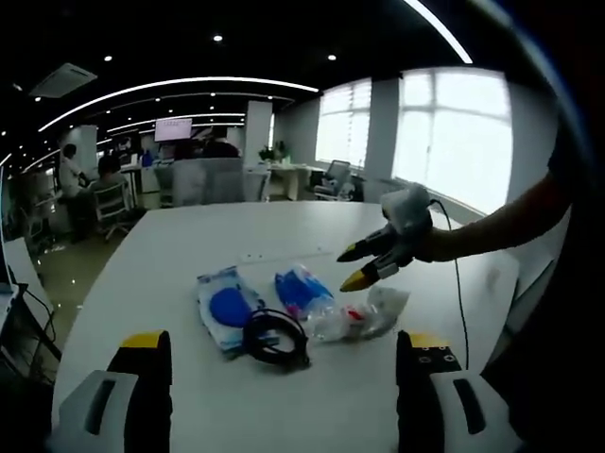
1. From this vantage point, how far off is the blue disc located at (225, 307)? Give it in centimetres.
36.8 centimetres.
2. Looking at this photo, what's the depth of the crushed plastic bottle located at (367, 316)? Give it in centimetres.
32.9 centimetres.
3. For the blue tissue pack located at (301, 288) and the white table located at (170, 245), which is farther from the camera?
The white table.
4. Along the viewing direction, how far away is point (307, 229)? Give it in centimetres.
71.6 centimetres.
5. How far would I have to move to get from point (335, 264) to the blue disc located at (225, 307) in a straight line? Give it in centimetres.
30.2 centimetres.
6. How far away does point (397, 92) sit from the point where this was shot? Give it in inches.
77.5 inches.
